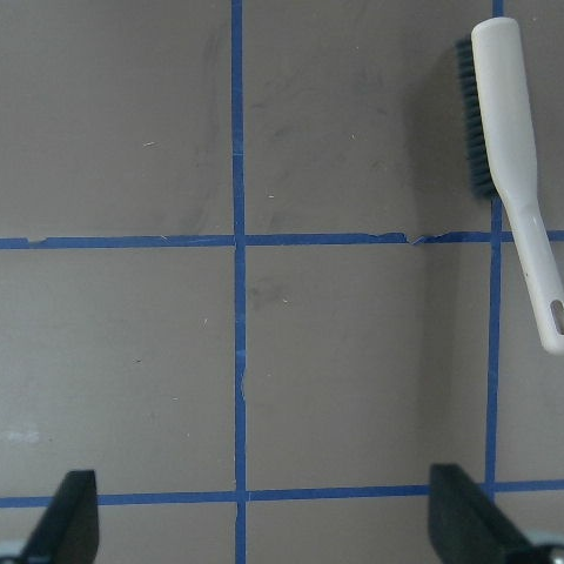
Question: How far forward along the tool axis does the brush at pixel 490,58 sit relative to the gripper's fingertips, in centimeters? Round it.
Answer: 30 centimeters

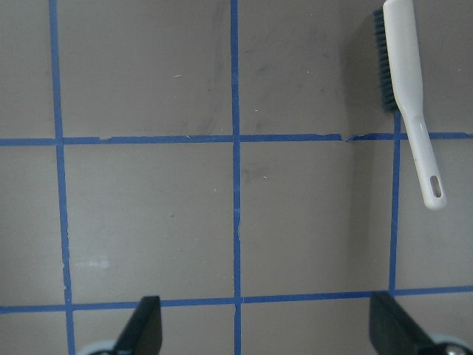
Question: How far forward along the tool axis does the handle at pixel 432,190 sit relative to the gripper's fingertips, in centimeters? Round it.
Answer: 27 centimeters

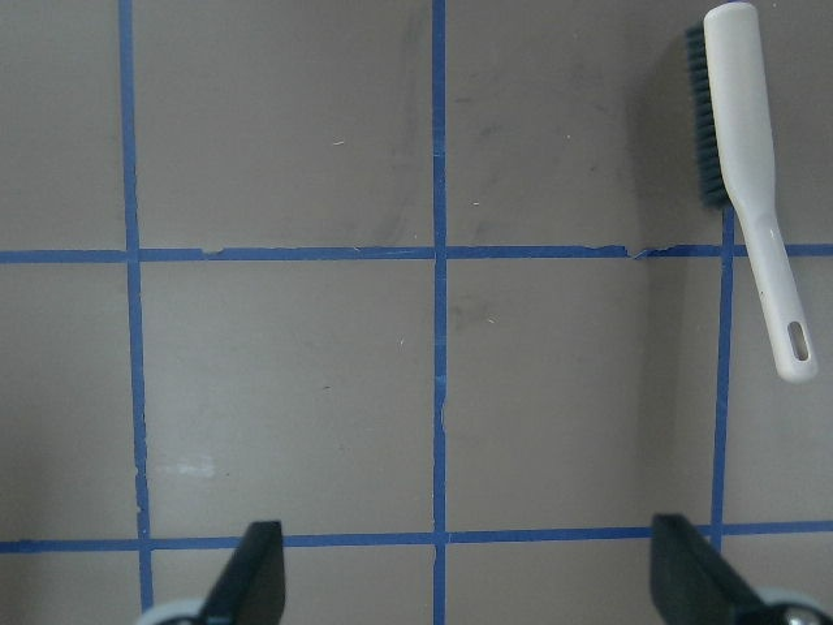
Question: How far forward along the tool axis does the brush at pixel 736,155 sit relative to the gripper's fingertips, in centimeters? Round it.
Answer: 30 centimeters

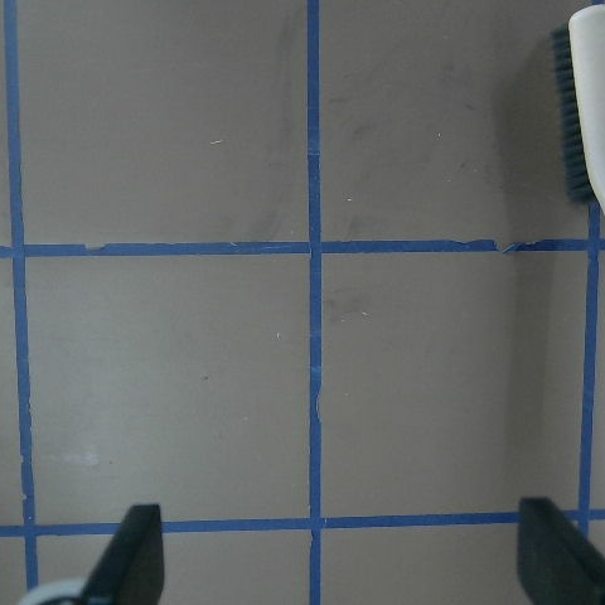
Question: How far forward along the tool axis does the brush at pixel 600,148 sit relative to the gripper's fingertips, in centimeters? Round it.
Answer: 30 centimeters

